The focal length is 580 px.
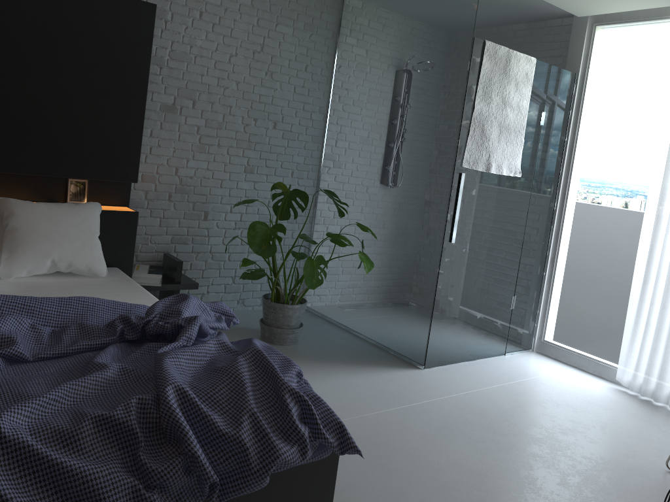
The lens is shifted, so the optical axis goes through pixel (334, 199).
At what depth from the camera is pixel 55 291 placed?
280cm

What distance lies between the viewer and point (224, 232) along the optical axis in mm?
4256

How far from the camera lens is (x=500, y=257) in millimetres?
3993

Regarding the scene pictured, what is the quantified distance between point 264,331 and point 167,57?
1917 mm

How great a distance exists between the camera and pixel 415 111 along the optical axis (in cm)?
387

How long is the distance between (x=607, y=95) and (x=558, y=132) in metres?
0.42

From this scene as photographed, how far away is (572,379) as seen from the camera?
12.7 ft

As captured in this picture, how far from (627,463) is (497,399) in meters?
0.75

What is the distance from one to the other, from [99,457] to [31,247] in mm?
1911

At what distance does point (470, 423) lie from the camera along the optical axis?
2.98 meters

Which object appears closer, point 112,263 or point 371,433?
point 371,433

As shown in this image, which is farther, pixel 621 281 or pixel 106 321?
pixel 621 281

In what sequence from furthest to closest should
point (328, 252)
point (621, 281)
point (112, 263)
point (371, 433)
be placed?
point (328, 252), point (621, 281), point (112, 263), point (371, 433)

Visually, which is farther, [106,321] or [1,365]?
[106,321]

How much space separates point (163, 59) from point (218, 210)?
44.0 inches

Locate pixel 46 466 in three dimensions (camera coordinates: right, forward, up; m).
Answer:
(-0.63, 1.27, -0.59)

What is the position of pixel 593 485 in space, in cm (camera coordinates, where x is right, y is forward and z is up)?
(112, 252, -125)

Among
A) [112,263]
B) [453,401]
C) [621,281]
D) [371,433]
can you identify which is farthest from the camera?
[621,281]

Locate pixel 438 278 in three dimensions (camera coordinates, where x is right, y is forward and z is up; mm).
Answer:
(652, 3632, -495)

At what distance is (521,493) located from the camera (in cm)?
237

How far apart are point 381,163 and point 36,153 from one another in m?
2.19

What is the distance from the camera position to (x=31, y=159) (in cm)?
325

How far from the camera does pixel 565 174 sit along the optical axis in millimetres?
4285
